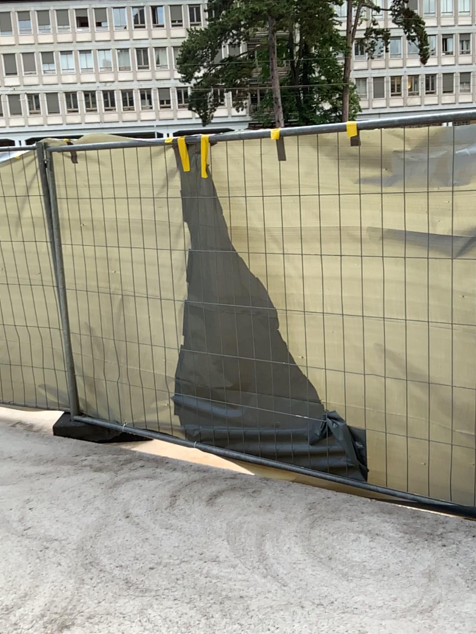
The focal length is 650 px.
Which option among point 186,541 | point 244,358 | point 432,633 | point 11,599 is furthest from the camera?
point 244,358

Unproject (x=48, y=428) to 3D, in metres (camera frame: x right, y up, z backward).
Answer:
(-1.29, -0.76, -4.53)

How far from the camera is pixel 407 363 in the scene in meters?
3.27

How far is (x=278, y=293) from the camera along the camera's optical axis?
359 cm

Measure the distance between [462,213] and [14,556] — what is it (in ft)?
7.98

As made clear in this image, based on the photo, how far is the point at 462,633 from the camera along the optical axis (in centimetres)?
215

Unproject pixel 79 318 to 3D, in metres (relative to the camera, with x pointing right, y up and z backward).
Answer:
(-1.11, -0.01, -4.61)

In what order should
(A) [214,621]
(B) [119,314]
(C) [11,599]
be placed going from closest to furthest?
(A) [214,621]
(C) [11,599]
(B) [119,314]

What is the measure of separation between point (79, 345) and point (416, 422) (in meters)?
2.42

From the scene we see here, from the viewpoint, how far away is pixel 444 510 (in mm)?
2962

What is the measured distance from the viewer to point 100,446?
4.09m

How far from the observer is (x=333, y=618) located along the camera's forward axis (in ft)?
7.51

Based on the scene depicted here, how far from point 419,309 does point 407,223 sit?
1.41 feet

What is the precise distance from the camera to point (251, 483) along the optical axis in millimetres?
3390

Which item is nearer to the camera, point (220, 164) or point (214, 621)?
point (214, 621)

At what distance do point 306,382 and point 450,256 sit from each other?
1108 mm

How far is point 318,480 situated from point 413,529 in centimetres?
73

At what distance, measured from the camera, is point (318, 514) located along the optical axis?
3.01 metres

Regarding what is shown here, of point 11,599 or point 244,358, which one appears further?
point 244,358

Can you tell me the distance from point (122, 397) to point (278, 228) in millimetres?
1695

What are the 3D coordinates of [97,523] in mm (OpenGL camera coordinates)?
(-650, -957, -3101)

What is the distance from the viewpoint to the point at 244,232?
140 inches

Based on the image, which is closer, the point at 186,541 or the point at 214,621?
the point at 214,621
